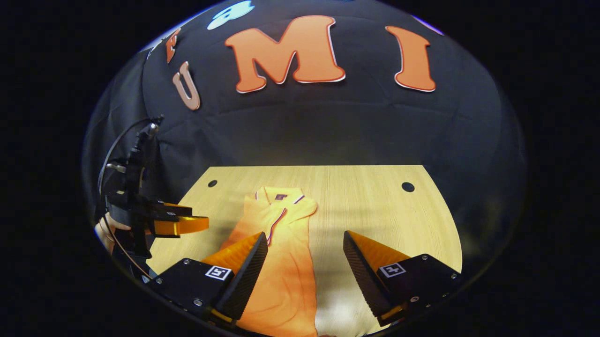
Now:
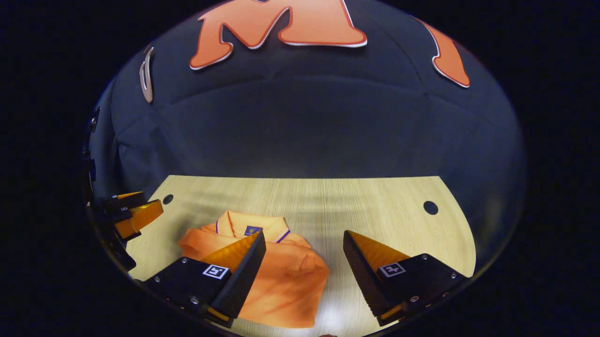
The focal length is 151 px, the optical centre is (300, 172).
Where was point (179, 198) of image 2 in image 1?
[223, 182]
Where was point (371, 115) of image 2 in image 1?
[353, 123]
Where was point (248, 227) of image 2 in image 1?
[276, 196]
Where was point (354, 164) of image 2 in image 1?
[348, 154]
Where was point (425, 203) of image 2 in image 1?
[404, 183]
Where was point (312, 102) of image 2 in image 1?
[316, 117]
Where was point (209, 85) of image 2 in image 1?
[251, 105]
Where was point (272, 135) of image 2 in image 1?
[293, 137]
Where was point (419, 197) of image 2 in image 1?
[399, 179]
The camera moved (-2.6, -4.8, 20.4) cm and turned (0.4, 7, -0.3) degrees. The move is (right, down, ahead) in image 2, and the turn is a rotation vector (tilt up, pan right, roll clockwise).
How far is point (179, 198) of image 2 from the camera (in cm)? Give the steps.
Match in image 1: (223, 182)
Lens distortion: too large to triangulate
Depth by eye ≈ 38.5 cm
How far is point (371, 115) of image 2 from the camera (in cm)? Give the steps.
Match in image 1: (353, 123)
Lens distortion: too large to triangulate
Depth by eye ≈ 26.9 cm
